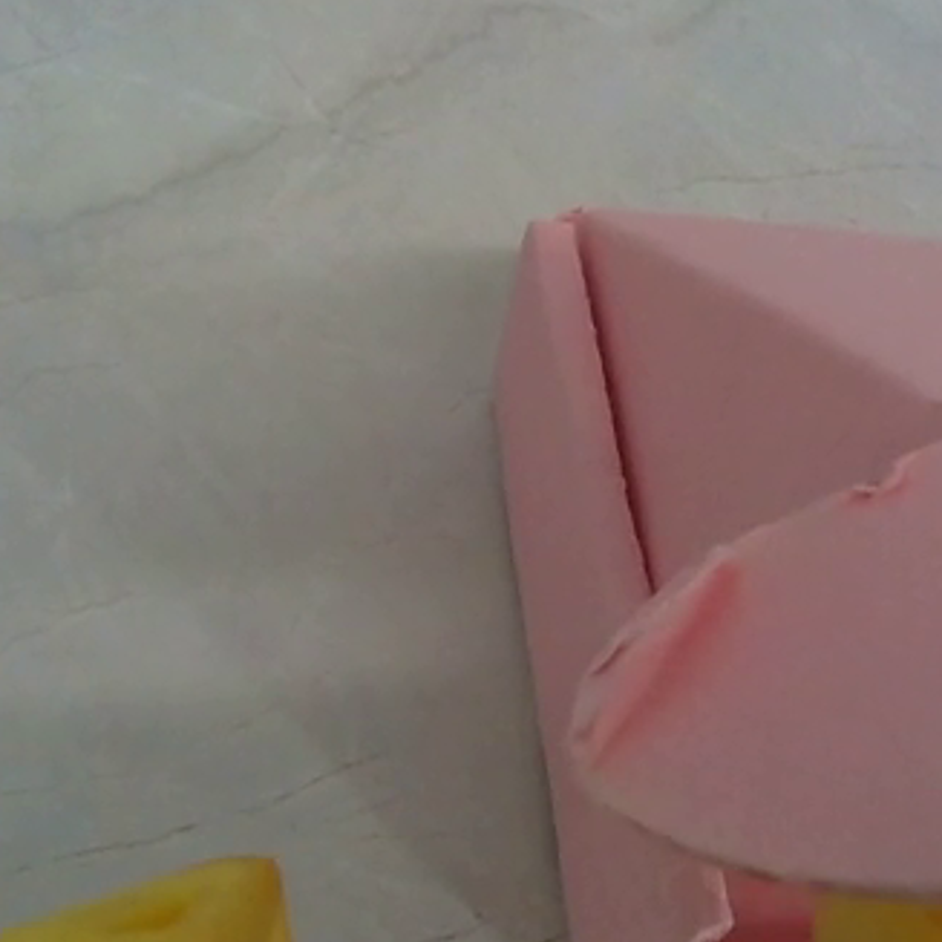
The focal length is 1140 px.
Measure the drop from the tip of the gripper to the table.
2.3 inches
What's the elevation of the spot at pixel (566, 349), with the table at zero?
1.6 inches
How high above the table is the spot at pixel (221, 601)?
0.0 inches
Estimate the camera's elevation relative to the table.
6.0 inches
